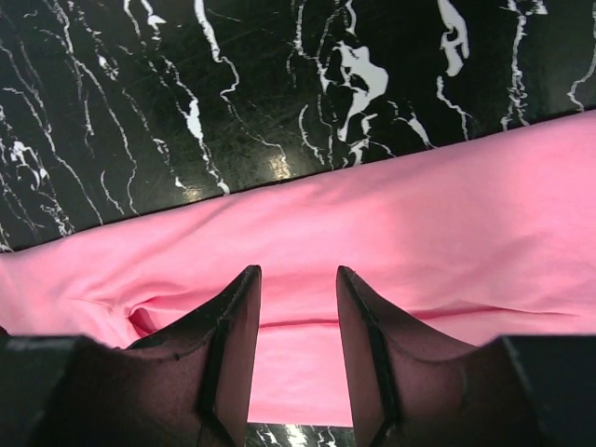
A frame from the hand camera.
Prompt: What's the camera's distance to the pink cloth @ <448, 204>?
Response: around 22.8 cm

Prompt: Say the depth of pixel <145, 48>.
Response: around 25.6 cm

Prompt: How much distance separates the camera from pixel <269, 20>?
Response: around 22.4 cm

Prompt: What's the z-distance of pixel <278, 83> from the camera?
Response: around 23.8 cm

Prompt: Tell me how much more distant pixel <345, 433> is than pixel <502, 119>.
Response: around 13.4 cm

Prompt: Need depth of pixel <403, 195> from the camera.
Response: around 23.4 cm

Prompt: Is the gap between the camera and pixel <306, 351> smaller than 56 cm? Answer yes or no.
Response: yes

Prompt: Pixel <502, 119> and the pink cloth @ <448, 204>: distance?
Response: around 5.7 cm

